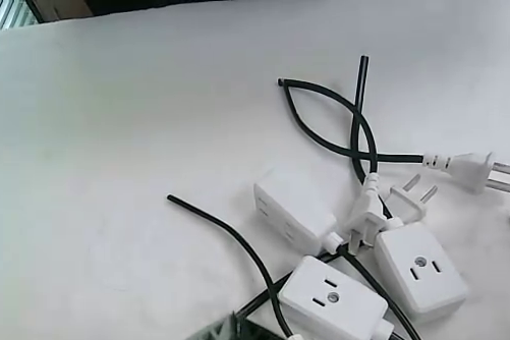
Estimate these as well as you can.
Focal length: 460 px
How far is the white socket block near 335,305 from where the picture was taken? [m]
0.206 m.
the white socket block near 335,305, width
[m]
0.029 m.
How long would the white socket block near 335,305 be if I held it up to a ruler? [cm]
5.0 cm.
